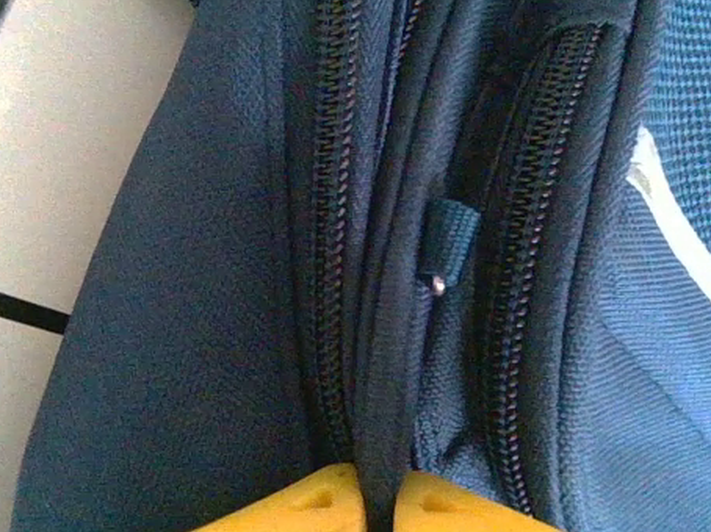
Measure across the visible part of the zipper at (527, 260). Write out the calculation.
Real size ≈ 6.8 cm
Edges: (497, 471), (560, 35)
Apparent size = √((560 − 497)² + (471 − 35)²) = 441 px
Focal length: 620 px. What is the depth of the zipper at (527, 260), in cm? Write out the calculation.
Distance = focal length × real size / apparent size = 620 × 6.8 / 441 = 9.6 cm
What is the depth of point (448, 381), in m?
0.095
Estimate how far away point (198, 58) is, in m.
0.098
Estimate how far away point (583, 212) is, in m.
0.089
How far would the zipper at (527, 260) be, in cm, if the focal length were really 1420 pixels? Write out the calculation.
Distance = focal length × real size / apparent size = 1420 × 6.8 / 441 = 21.9 cm
